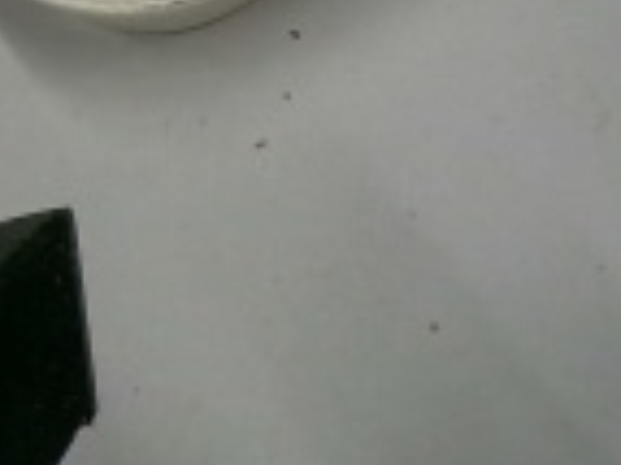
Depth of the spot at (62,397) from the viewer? I'd say 8.6 centimeters.
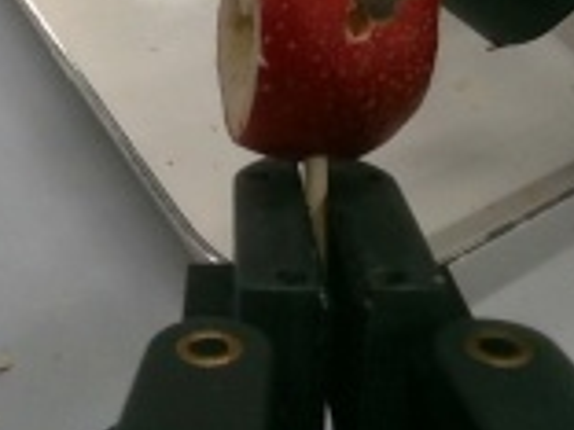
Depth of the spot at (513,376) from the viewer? I'd say 6.7 centimeters.
